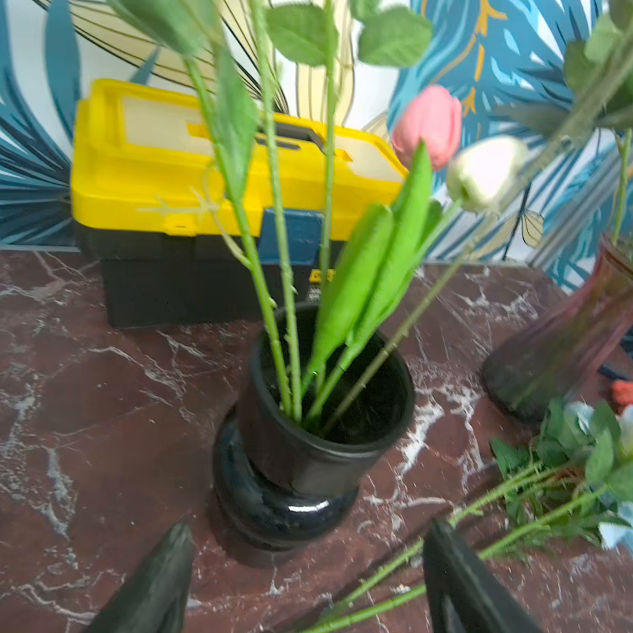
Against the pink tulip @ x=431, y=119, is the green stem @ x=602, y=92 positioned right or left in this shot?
right
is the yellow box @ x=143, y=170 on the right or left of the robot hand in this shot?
left
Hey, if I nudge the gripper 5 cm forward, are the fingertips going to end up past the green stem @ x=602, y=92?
no
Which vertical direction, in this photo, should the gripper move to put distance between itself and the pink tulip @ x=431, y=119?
down
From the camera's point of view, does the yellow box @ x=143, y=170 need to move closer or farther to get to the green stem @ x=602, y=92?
closer
